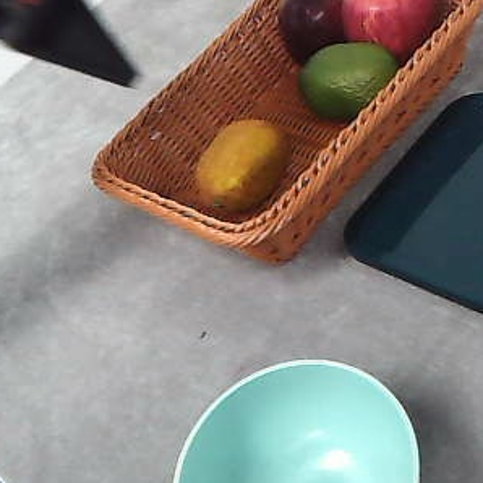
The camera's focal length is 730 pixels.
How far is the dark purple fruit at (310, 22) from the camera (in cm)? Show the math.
True size ≈ 5.1 cm
Edge pixels: (279, 24), (341, 22)
Apparent size = √((341 - 279)² + (24 - 22)²) = 62 px
Distance = focal length × true size / apparent size = 730 × 5.1 / 62 = 60.0 cm
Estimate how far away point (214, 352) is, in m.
0.473
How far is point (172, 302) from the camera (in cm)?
51.6
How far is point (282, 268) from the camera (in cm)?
49.9
